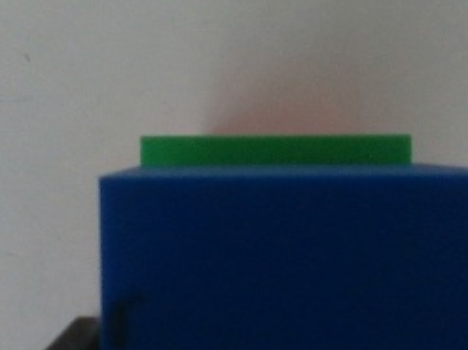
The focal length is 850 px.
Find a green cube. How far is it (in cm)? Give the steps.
Location: (273, 150)
Edges: (141, 151), (412, 151)
Size in pixels = 412 - 141 = 271 px
Actual size ≈ 7.9 cm
Distance = focal length * actual size / size in pixels = 850 * 7.9 / 271 = 24.8 cm
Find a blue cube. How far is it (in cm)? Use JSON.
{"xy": [311, 328], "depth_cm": 10.3}
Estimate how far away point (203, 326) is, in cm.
10.3
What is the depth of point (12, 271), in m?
0.25
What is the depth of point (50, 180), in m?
0.25
